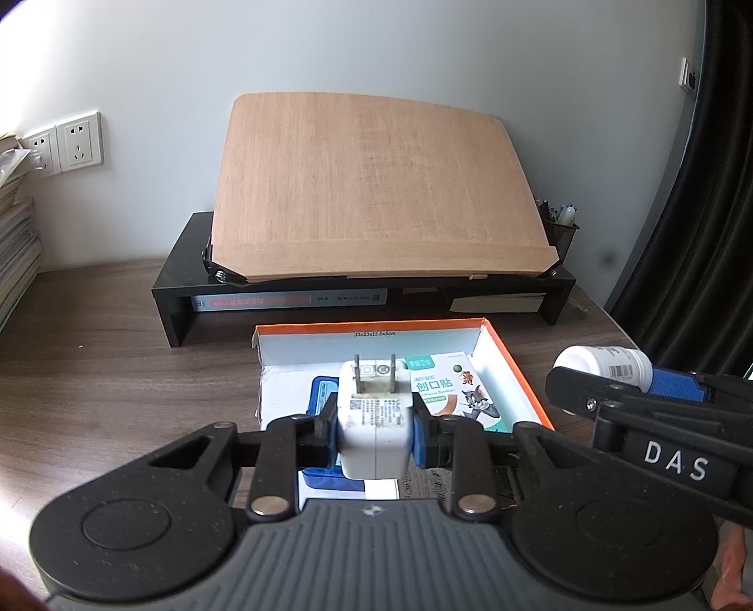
How wide must the gripper open to fit around the white charger at x=375, y=397 (m)?
Answer:
0.025 m.
Please compare the orange-rimmed box at x=294, y=353 and the white charger at x=375, y=397 and say which is nearer to the camera.
Answer:
The white charger.
So how far is the orange-rimmed box at x=294, y=353 from the white charger at x=375, y=397 (m)?
Answer:
0.211 m.
